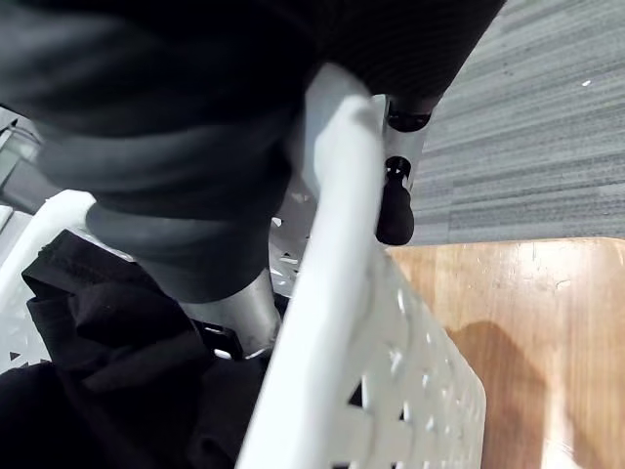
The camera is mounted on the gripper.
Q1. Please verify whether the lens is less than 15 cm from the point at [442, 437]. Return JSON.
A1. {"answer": true}

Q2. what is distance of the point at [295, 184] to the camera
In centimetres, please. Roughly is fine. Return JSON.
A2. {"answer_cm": 7}

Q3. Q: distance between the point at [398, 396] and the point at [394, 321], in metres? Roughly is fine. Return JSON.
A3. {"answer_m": 0.02}

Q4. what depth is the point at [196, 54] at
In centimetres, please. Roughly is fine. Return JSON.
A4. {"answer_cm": 4}

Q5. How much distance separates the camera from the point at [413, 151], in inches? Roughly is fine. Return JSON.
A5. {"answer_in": 4}

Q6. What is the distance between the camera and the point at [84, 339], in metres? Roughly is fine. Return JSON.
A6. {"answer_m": 0.14}

